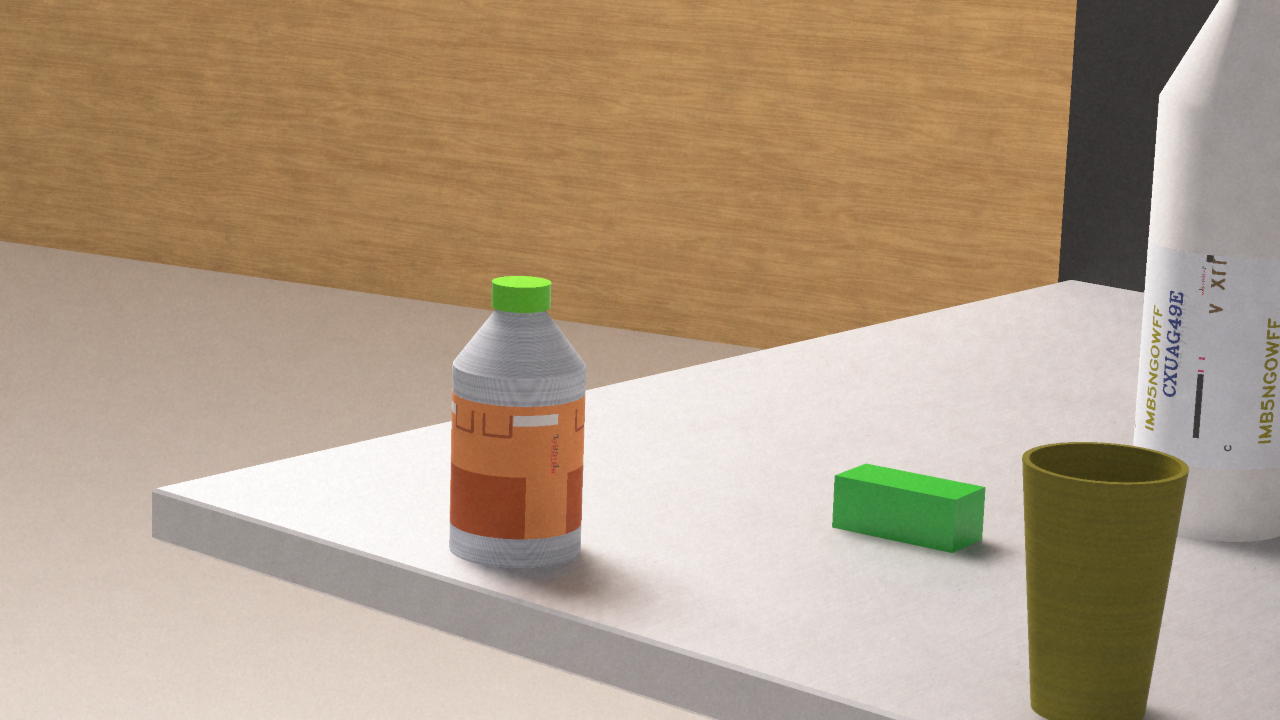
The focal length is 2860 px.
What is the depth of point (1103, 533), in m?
1.212
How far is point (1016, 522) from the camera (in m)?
1.557
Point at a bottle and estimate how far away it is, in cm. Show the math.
Pixel: (517, 435)
Edge pixels: (514, 567), (521, 276)
Apparent size = sqrt((521 - 514)^2 + (567 - 276)^2) = 291 px
Real size ≈ 14.7 cm
Distance from the camera = focal length * real size / apparent size = 2860 * 14.7 / 291 = 144.5 cm
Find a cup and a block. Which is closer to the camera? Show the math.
Cup: at (1097, 573), depth ≈ 121.8 cm
Block: at (908, 507), depth ≈ 150.6 cm
Comparison: 121.8 < 150.6
Closer to the camera: cup
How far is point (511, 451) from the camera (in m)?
1.430
